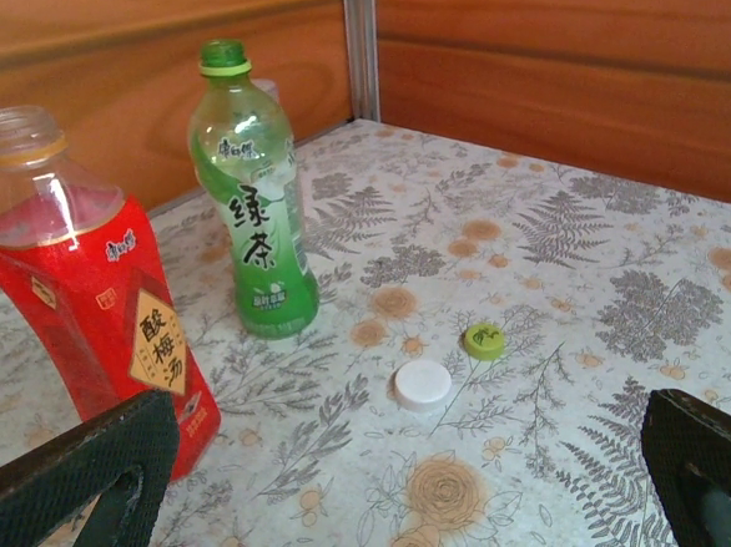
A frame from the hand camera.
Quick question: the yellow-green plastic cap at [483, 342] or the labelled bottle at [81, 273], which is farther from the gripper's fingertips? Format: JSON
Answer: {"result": "yellow-green plastic cap"}
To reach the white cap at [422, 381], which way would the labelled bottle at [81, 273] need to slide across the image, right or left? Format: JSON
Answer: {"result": "right"}
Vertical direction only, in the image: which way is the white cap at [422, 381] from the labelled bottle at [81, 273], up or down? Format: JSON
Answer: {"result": "down"}
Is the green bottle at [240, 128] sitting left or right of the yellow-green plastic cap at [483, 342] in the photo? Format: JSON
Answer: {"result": "left"}
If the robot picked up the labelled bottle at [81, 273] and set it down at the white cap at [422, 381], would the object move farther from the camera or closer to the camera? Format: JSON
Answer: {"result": "farther"}
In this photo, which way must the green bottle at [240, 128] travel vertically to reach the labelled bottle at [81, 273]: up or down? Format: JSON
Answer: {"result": "down"}
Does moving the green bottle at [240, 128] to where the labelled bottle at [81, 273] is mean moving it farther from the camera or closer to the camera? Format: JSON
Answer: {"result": "closer"}
